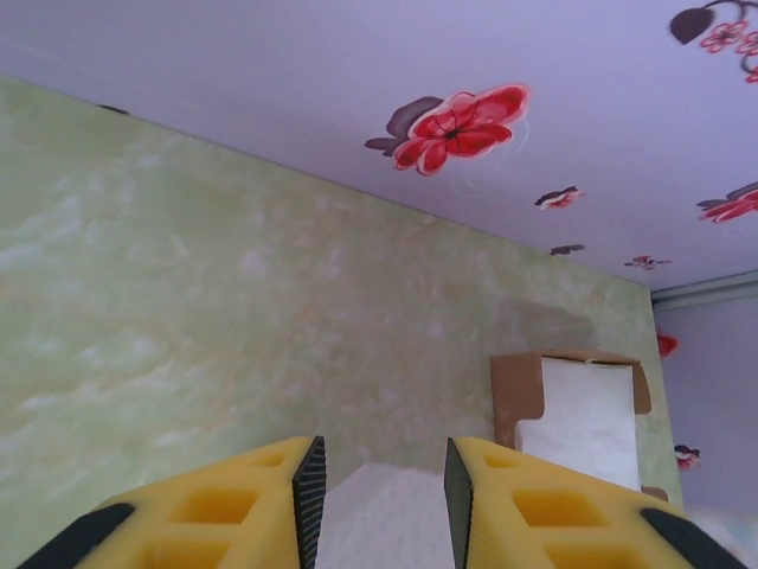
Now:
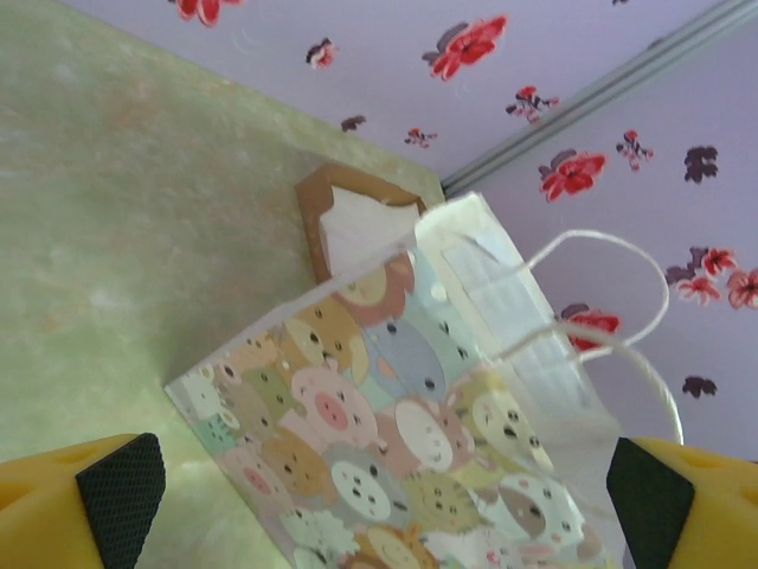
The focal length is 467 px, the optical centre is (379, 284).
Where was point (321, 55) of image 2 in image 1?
[558, 199]
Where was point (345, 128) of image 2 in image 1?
[554, 252]
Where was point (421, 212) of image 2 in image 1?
[635, 379]
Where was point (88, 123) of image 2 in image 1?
[269, 333]
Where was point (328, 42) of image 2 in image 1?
[574, 189]
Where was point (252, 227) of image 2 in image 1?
[436, 435]
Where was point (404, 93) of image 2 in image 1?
[650, 230]
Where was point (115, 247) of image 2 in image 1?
hidden
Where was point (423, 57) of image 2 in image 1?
[699, 204]
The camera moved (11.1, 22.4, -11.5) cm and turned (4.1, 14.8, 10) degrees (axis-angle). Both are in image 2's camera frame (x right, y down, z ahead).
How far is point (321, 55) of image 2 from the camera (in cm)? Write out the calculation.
Same point in image 1: (558, 199)
Lens distortion: small
Without the rotation = (558, 199) rotated by (-4.1, -14.8, -10) degrees = (416, 219)
Disparity in y = 219 - 55 = 164 px
Pixels from centre = 219 - 284 = -65 px
Depth = (focal length * move down - pixels from centre * move ahead) / disparity = (467 * 22.4 - (-65) * (-11.5)) / 164 = (10460.8 - 747.5) / 164 = 9713.3 / 164 = 59.2 cm
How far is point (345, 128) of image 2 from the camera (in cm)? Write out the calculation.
Same point in image 1: (554, 252)
Lens distortion: small
Without the rotation = (554, 252) rotated by (-4.1, -14.8, -10) degrees = (421, 268)
Disparity in y = 268 - 128 = 140 px
Pixels from centre = 268 - 284 = -16 px
Depth = (focal length * move down - pixels from centre * move ahead) / disparity = (467 * 22.4 - (-16) * (-11.5)) / 140 = (10460.8 - 184) / 140 = 10276.8 / 140 = 73.4 cm
